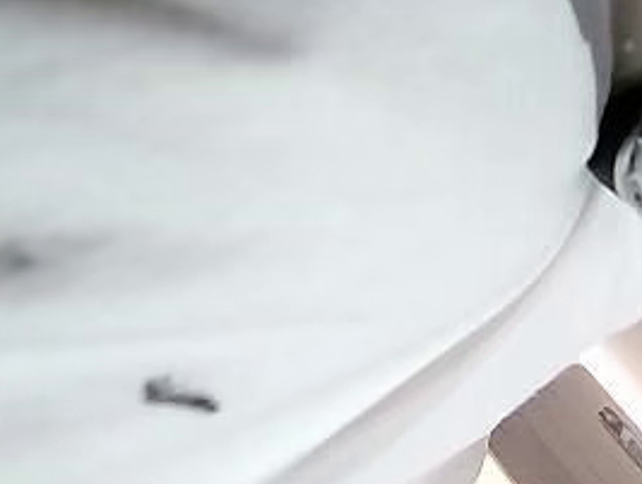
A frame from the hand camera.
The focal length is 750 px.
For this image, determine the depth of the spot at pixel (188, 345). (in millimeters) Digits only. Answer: 119
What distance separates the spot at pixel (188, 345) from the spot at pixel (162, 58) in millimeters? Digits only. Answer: 43
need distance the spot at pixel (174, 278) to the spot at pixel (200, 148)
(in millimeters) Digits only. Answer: 20
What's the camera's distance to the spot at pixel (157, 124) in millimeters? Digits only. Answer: 117
